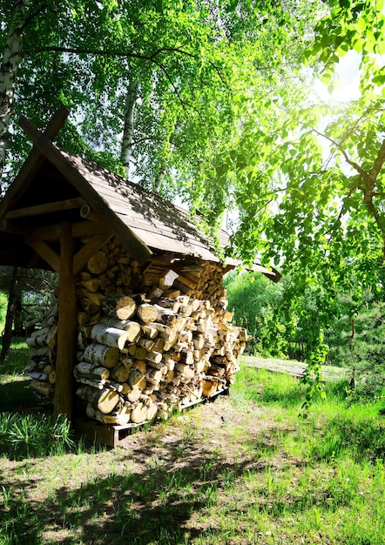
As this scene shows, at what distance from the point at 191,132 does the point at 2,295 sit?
12.6 meters

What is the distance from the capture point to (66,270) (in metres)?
4.80

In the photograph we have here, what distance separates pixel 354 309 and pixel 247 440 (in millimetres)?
2435

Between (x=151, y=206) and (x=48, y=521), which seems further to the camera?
(x=151, y=206)

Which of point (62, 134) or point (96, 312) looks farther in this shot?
point (62, 134)

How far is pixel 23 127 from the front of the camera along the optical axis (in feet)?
15.5

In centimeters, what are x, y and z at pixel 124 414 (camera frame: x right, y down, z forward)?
(-91, 191, 457)

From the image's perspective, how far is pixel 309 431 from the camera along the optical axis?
17.5 feet

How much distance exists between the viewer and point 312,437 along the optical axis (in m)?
5.08

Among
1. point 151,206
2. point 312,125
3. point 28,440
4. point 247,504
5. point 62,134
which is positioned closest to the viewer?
point 312,125

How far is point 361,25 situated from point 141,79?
7.39 m

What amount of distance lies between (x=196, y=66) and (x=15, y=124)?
190 inches

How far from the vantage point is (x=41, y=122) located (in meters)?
8.23

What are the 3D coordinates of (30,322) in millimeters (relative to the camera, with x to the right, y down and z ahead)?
(-2793, 861, 5844)

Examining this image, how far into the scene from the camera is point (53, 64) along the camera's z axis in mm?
8117

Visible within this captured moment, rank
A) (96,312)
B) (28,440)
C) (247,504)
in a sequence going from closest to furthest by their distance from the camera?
(247,504)
(28,440)
(96,312)

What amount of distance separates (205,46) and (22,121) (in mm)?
4170

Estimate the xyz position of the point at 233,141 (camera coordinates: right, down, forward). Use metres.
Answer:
(0.71, -2.31, 5.99)

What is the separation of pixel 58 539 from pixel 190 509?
45.4 inches

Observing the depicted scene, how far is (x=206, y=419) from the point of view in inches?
226

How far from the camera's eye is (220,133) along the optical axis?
294 inches

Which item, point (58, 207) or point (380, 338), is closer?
point (58, 207)

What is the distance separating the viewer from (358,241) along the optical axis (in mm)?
3809
